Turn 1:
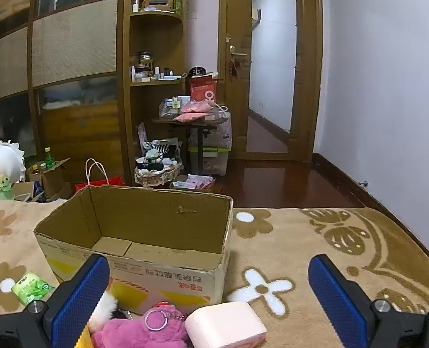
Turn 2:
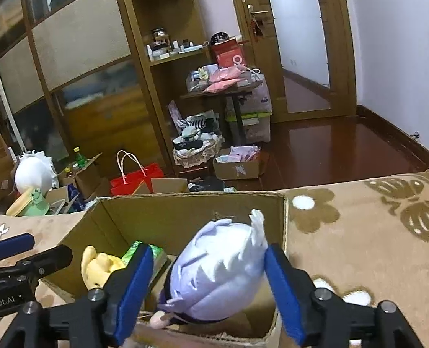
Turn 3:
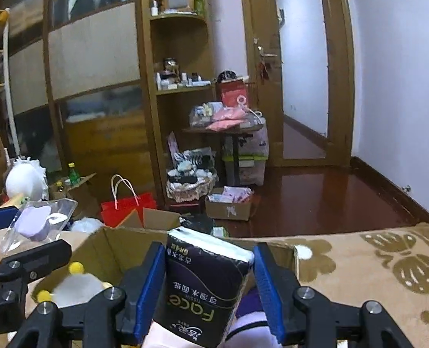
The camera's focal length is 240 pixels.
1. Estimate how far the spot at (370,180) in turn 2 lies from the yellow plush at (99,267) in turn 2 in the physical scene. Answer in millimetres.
439
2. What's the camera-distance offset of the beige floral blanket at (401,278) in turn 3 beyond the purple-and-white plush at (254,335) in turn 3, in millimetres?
77
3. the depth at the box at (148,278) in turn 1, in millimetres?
214
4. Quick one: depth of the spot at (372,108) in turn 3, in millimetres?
1489
